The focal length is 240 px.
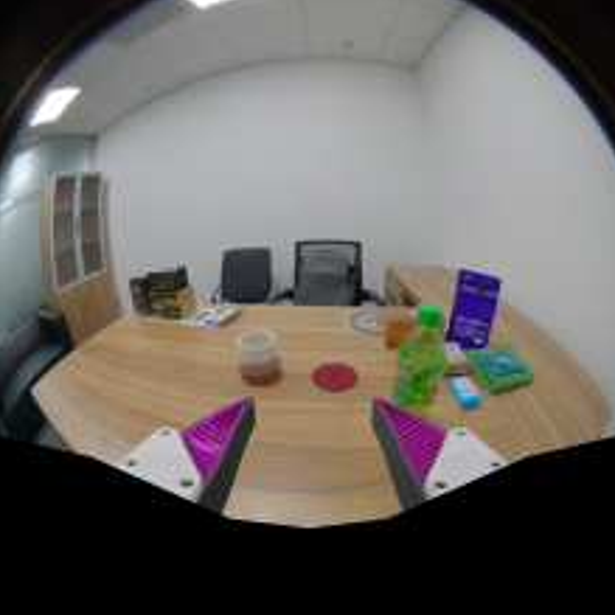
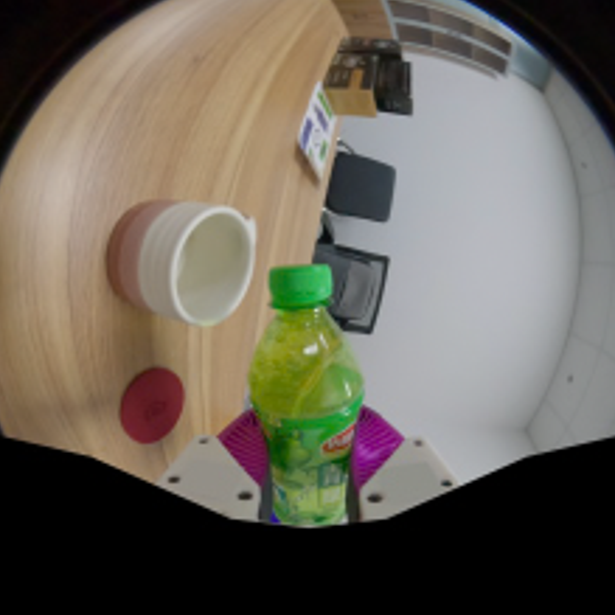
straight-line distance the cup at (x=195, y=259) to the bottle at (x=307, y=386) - 135mm
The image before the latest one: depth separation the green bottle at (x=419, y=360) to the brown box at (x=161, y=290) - 429mm
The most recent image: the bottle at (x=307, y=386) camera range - 92mm
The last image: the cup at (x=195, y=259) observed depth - 172mm
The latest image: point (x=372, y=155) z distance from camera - 1366mm
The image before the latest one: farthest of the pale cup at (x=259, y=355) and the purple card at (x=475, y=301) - the purple card
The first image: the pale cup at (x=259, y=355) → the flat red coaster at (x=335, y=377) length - 152mm
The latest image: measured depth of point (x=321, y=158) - 406mm
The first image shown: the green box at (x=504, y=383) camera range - 337mm
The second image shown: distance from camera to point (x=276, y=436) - 98mm
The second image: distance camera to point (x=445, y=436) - 1359mm
